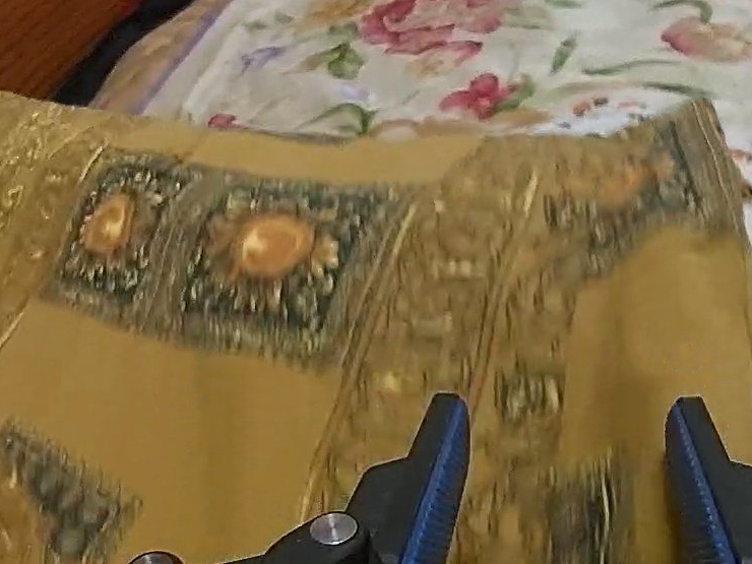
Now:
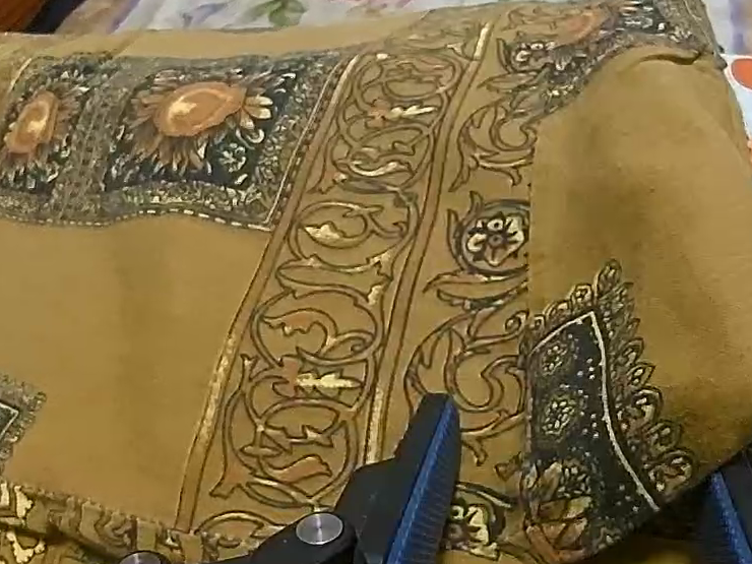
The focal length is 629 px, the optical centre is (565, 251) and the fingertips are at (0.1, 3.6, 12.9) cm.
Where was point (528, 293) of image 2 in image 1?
[558, 457]
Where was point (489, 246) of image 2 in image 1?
[529, 408]
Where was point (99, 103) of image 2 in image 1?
[174, 218]
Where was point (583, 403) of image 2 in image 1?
[590, 563]
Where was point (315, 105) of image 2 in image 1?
[378, 254]
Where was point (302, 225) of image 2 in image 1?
[369, 372]
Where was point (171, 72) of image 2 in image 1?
[242, 194]
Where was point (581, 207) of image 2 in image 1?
[605, 391]
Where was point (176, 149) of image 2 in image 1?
[253, 286]
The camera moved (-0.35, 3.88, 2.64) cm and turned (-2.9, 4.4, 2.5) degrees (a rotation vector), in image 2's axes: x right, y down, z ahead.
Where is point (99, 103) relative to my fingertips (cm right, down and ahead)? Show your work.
In image 1: (174, 218)
Lens distortion: too large to triangulate
Depth ≈ 18.5 cm
Right of the camera ≈ -17.7 cm
Down from the camera ≈ -5.6 cm
Offset = (right, down, depth) - fingertips = (-17.7, -5.6, 18.5) - (0.1, 3.6, 12.9) = (-17.8, -9.2, 5.6) cm
Would the fingertips close on that exact spot? no
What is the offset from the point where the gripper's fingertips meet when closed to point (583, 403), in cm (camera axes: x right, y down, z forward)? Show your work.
In image 1: (590, 563)
Lens distortion: too large to triangulate
Depth ≈ 10.8 cm
Right of the camera = (x - centre x) * depth / focal length = (583 - 565) * 10.8 / 629 = 0.3 cm
Down from the camera = (y - centre y) * depth / focal length = (403 - 251) * 10.8 / 629 = 2.6 cm
Offset = (right, down, depth) - fingertips = (0.3, 2.6, 10.8) - (0.1, 3.6, 12.9) = (0.2, -1.0, -2.1) cm
Would the fingertips close on that exact spot? maybe
